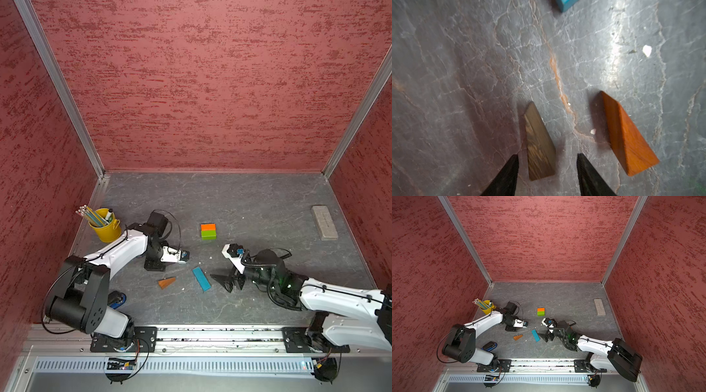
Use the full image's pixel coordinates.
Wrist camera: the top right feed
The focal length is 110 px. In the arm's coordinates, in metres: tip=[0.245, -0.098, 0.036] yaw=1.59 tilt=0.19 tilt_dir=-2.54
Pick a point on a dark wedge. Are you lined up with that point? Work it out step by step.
Dark wedge: at (539, 144)
Where the gripper would land: (547, 159)
Error right in the picture ≈ -0.007 m
Error up in the picture ≈ 0.015 m
Picture right, in the arm's axes = (cos(yaw), sin(yaw)) = (cos(1.59), sin(1.59)) = (-0.019, 1.000)
Picture up, in the arm's axes = (-sin(yaw), cos(yaw)) = (-1.000, -0.019)
Move = error right * picture right + error up * picture up = -0.007 * (-0.019, 1.000) + 0.015 * (-1.000, -0.019) = (-0.015, -0.007) m
Goal = tip + move = (0.245, -0.098) + (-0.015, -0.007) = (0.230, -0.105) m
Distance to move = sqrt((-0.015)^2 + (-0.007)^2) = 0.017 m
Lined up (within 0.02 m)? 0.017 < 0.02, so yes
